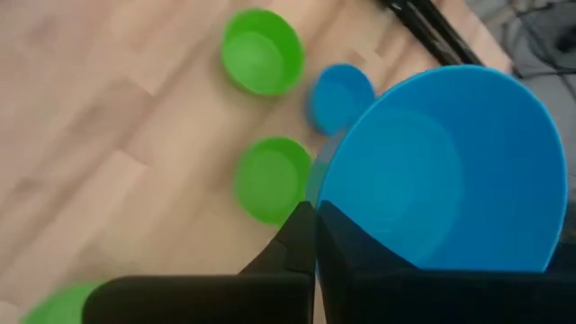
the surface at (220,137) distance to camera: 40 cm
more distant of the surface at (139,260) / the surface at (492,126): The surface at (139,260)
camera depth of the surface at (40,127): 32 cm
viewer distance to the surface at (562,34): 198 cm
